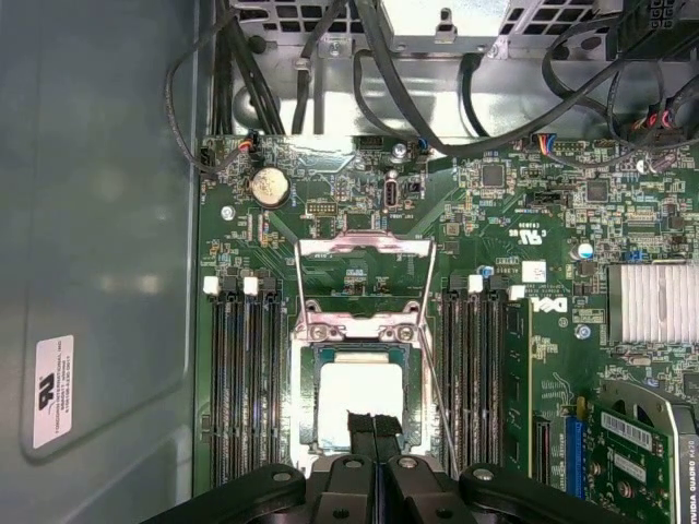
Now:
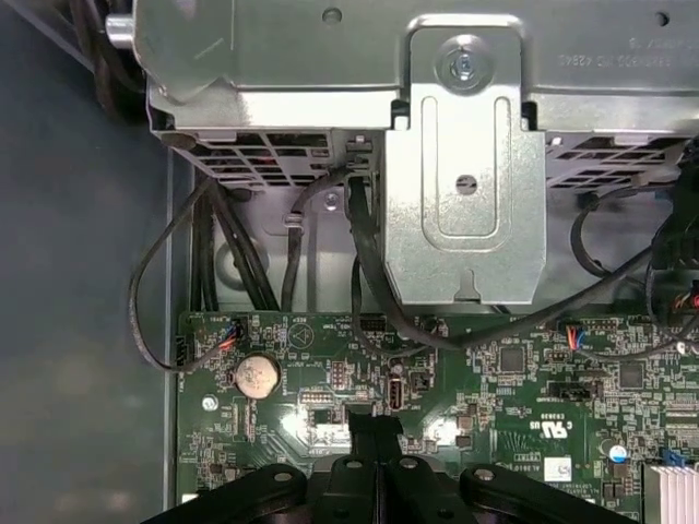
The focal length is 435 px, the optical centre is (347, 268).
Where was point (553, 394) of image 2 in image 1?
[529, 206]
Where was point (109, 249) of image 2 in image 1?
[152, 29]
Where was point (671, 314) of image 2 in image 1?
[630, 134]
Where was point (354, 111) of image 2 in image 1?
out of view
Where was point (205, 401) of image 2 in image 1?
[224, 211]
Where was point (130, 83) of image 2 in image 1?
out of view
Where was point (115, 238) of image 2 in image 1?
[156, 25]
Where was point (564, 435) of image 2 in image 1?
[539, 241]
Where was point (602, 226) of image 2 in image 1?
[572, 70]
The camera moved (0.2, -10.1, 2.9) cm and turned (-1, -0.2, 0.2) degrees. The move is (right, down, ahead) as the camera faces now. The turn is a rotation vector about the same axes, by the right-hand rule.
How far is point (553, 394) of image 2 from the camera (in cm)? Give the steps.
Match in image 1: (529, 206)
Lens distortion: small
Corrected for the turn = (529, 206) rotated by (1, 0.2, -0.2) degrees = (531, 197)
Disparity in y = 197 - 394 = -197 px
Pixels from centre = 197 - 268 = -71 px
Depth = (focal length * move down - pixels from centre * move ahead) / disparity = (435 * (-10.1) - (-71) * 2.9) / (-197) = (-4393.5 - (-205.9)) / (-197) = -4187.6 / (-197) = 21.3 cm
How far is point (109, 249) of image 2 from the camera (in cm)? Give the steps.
Match in image 1: (152, 29)
Lens distortion: small
Corrected for the turn = (152, 29) rotated by (1, 0.2, -0.2) degrees = (151, 20)
Disparity in y = 20 - 249 = -229 px
Pixels from centre = 20 - 268 = -248 px
Depth = (focal length * move down - pixels from centre * move ahead) / disparity = (435 * (-10.1) - (-248) * 2.9) / (-229) = (-4393.5 - (-719.2)) / (-229) = -3674.3 / (-229) = 16.0 cm
